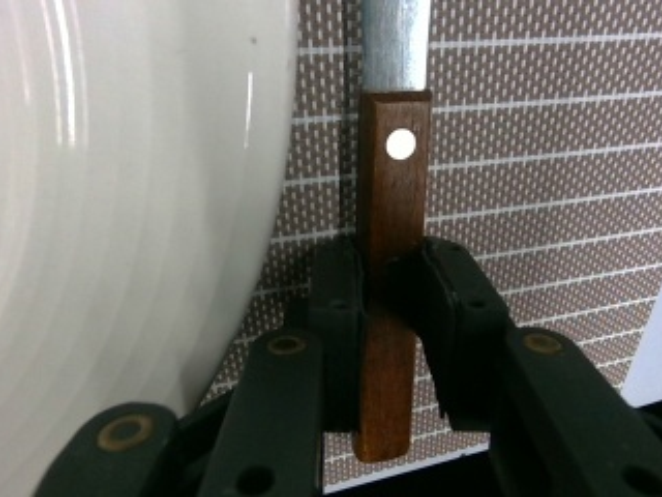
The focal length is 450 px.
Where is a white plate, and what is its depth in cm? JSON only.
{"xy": [102, 108], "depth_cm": 5.3}
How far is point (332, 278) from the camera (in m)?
0.078
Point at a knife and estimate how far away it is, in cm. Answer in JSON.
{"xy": [396, 98], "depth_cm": 7.4}
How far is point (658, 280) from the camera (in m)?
0.139
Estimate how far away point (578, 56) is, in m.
0.099
